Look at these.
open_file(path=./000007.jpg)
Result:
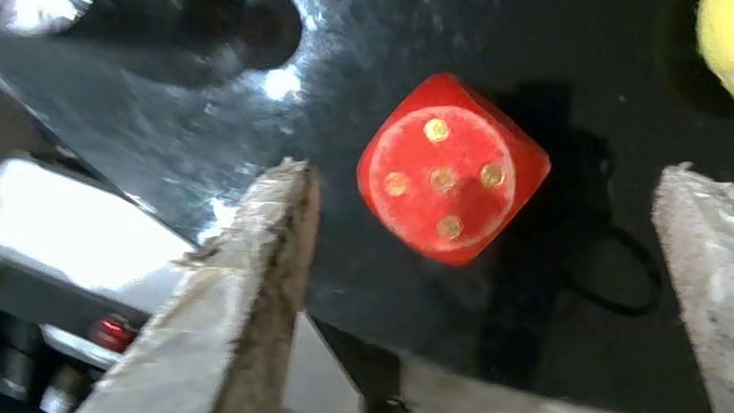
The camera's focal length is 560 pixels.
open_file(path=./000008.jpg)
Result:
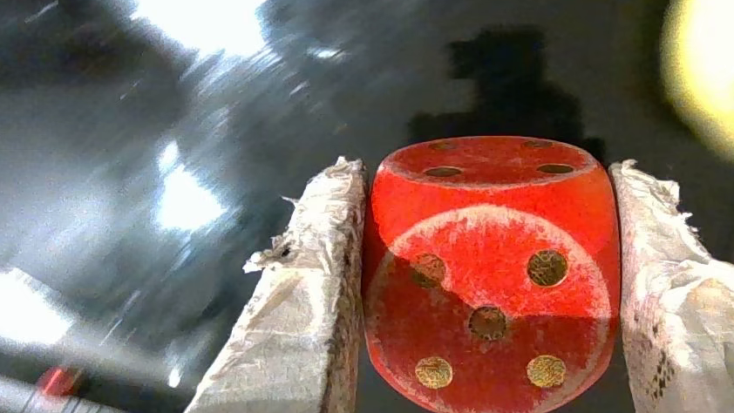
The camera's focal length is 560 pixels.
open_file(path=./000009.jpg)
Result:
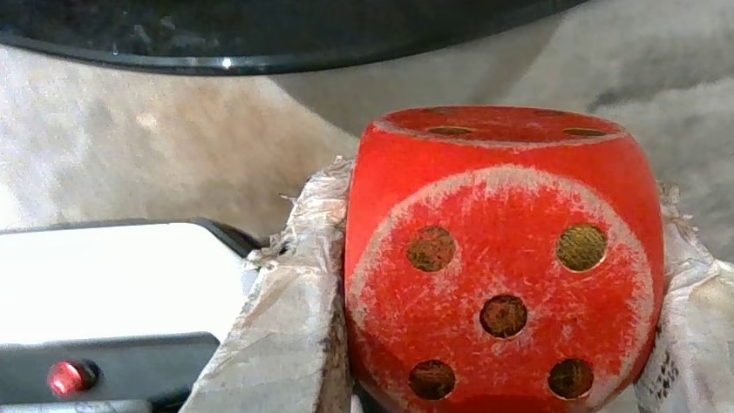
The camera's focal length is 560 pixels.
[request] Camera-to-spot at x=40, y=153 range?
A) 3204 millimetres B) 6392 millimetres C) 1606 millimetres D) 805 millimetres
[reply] D
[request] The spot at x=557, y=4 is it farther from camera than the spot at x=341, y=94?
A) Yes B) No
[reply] B
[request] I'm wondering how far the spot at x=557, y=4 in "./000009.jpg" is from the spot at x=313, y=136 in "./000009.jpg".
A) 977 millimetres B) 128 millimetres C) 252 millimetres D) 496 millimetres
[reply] D
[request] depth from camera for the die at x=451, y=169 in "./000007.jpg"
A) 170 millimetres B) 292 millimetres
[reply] A
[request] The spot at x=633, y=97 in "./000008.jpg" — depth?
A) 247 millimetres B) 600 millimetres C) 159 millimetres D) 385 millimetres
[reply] C
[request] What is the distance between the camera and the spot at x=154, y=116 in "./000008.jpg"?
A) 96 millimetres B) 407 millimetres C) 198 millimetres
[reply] C
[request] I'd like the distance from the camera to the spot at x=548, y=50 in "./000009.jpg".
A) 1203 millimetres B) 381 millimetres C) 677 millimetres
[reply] C
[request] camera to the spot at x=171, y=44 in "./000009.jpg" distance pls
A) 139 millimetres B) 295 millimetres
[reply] B
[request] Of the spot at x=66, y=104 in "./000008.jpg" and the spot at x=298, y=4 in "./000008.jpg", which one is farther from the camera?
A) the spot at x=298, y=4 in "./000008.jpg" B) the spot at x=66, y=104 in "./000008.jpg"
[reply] B
